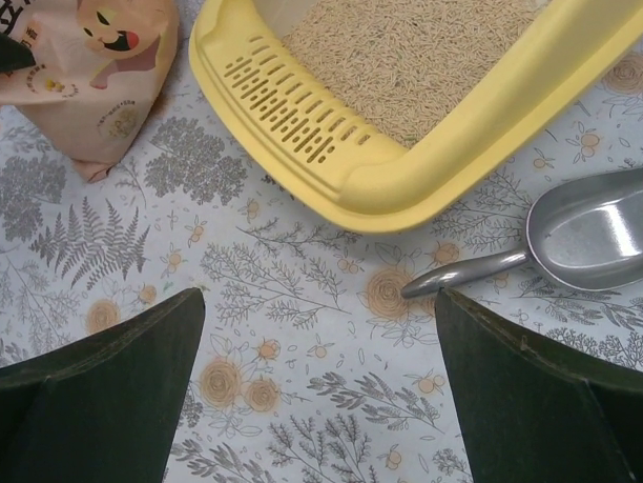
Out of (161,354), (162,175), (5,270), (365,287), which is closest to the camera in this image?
(161,354)

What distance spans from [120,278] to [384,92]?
1.036 ft

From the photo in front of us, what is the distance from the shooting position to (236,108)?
0.320 m

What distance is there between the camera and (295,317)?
36.3 centimetres

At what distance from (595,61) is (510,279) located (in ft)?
0.525

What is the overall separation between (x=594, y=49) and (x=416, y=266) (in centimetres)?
19.0

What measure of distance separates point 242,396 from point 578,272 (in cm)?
29.2

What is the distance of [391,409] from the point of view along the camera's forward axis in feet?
1.069

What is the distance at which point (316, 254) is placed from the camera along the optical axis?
37.1 centimetres

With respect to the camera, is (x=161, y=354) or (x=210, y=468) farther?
(x=210, y=468)

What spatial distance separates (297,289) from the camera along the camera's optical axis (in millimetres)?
368

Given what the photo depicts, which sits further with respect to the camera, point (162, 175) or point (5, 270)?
point (5, 270)

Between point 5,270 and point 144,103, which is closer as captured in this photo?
point 144,103

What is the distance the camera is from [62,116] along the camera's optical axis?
38.2 cm

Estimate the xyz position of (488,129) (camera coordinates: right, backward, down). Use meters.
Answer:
(0.102, -0.252, -0.068)

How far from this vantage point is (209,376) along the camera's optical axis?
372mm

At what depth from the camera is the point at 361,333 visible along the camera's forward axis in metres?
0.345

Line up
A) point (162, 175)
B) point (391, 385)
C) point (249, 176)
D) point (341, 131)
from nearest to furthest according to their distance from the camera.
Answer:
point (341, 131), point (391, 385), point (249, 176), point (162, 175)

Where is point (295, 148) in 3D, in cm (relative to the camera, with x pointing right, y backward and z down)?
(-1.8, -29.5, -6.6)

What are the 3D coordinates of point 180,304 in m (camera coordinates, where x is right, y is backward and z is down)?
(-0.043, -0.124, 0.019)

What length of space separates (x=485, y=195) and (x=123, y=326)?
309 millimetres

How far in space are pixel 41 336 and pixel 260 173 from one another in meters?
0.289

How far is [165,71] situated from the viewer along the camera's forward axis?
0.443 m
